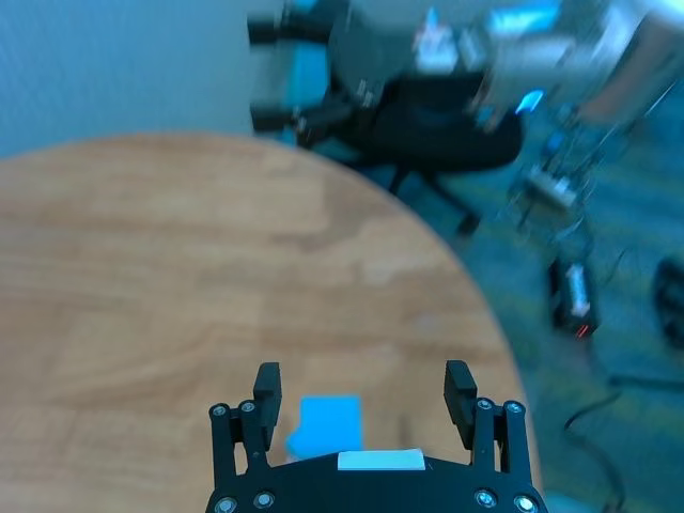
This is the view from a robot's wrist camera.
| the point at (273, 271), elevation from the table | 0 millimeters |
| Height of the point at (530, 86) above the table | 163 millimeters |
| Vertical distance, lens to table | 301 millimeters |
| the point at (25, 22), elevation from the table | 67 millimeters |
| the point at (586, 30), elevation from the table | 193 millimeters |
